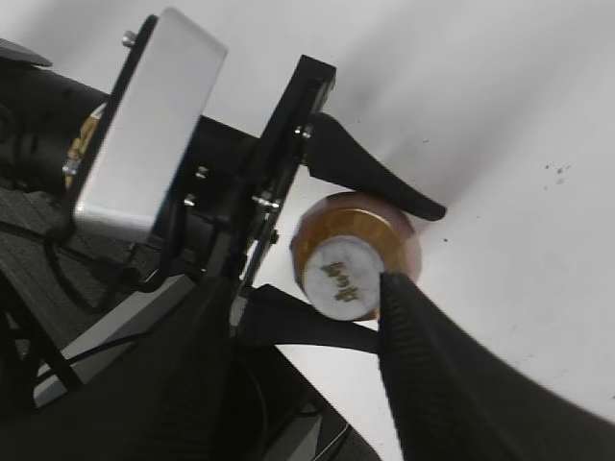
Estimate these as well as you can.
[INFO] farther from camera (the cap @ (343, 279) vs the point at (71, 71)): The point at (71, 71).
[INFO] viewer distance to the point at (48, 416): 6.6 centimetres.
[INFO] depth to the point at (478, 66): 37.2 centimetres.
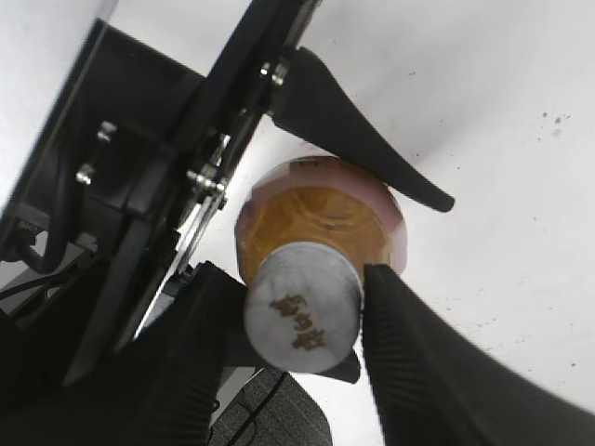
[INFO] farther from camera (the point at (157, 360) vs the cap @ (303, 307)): The cap @ (303, 307).
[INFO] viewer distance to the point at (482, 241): 32.1 centimetres.
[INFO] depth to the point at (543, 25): 29.5 centimetres.
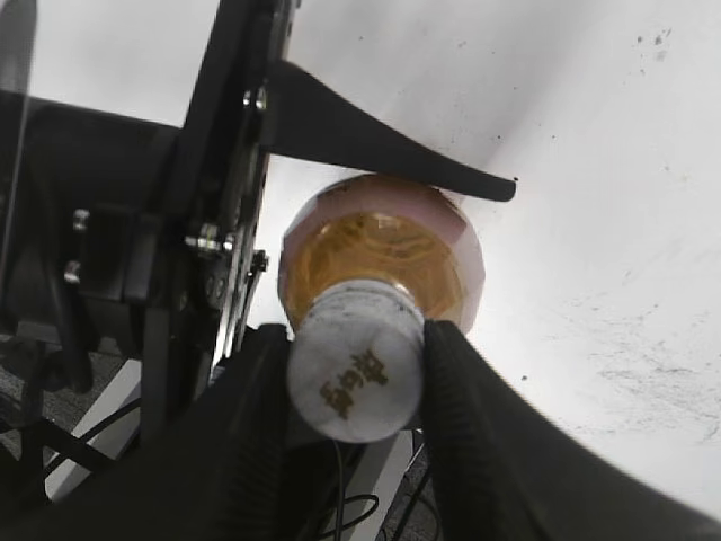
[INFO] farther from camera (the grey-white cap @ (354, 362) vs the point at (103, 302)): The point at (103, 302).
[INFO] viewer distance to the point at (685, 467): 33.2 centimetres.
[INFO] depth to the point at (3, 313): 14.6 centimetres.
